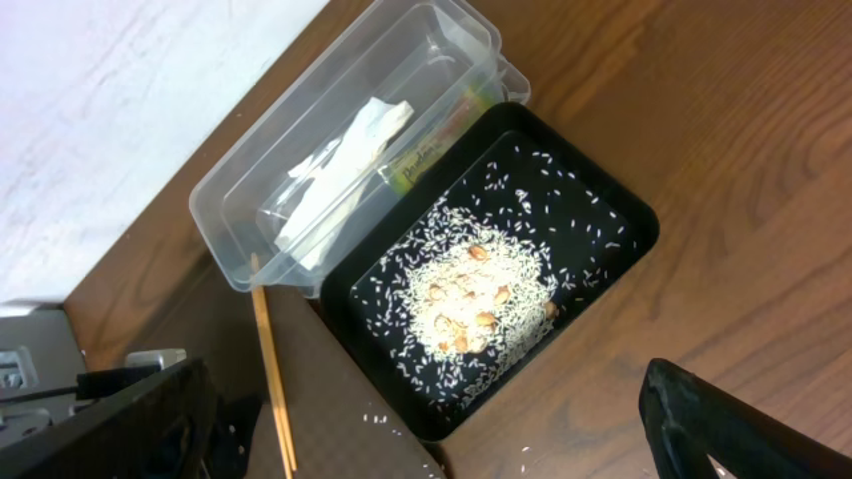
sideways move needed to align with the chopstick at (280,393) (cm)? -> Left by 15.4 cm
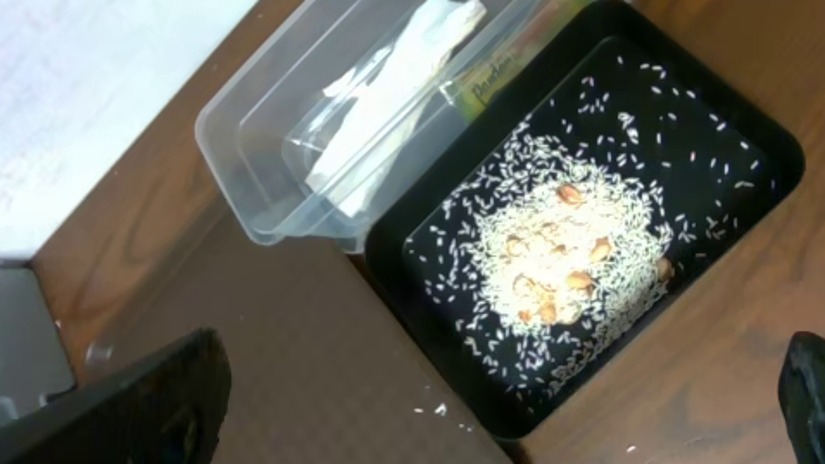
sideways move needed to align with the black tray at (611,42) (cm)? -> Right by 8.5 cm
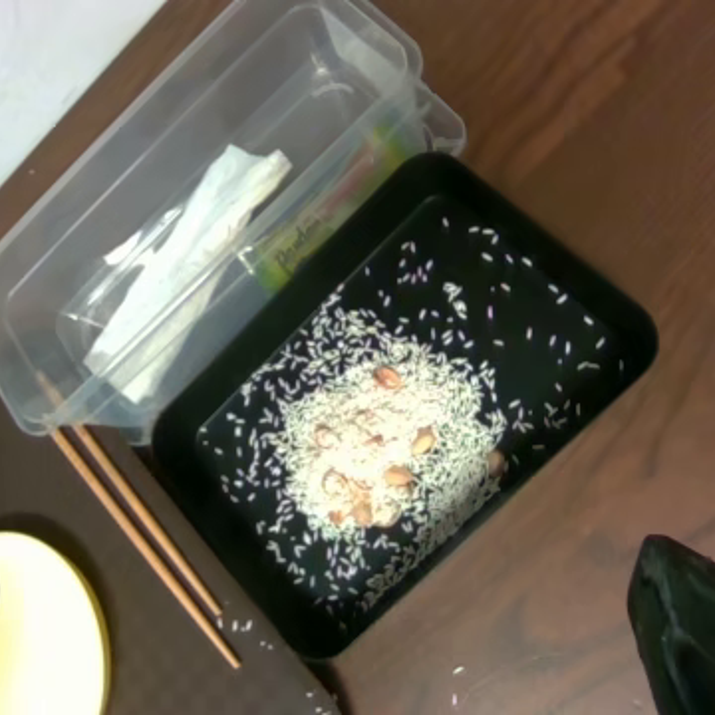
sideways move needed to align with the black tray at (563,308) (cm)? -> Right by 15.3 cm
